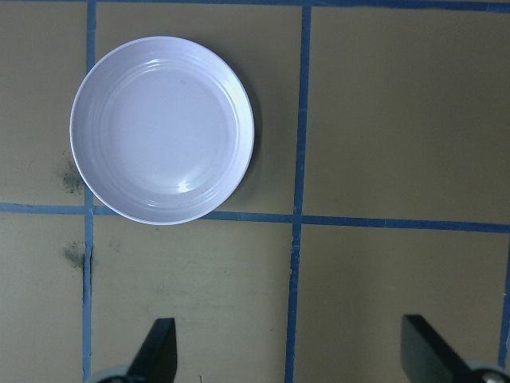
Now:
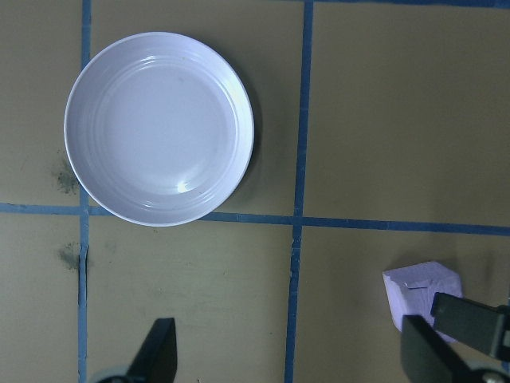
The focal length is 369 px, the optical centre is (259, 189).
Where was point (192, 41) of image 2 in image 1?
[193, 44]
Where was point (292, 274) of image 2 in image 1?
[291, 272]
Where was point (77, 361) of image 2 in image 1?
[82, 359]
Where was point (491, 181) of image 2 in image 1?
[486, 179]
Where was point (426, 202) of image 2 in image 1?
[423, 200]
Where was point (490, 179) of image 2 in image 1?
[485, 177]
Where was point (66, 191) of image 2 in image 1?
[71, 192]
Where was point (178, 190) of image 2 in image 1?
[180, 189]
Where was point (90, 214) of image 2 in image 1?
[95, 213]
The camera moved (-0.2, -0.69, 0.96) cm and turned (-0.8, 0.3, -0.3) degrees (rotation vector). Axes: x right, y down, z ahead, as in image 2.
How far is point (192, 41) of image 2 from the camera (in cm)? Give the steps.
In image 1: (193, 44)
Lens distortion: small
Corrected for the turn = (193, 44) rotated by (0.8, -0.3, 0.3) degrees = (191, 38)
Disparity in y = 38 - 41 = -3 px, too small to triangulate
Estimated depth: about 37.7 cm
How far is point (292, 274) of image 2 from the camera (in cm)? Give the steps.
In image 1: (291, 272)
Lens distortion: small
Corrected for the turn = (291, 272) rotated by (0.8, -0.3, 0.3) degrees = (289, 267)
Disparity in y = 267 - 274 = -7 px, too small to triangulate
Estimated depth: about 41.3 cm
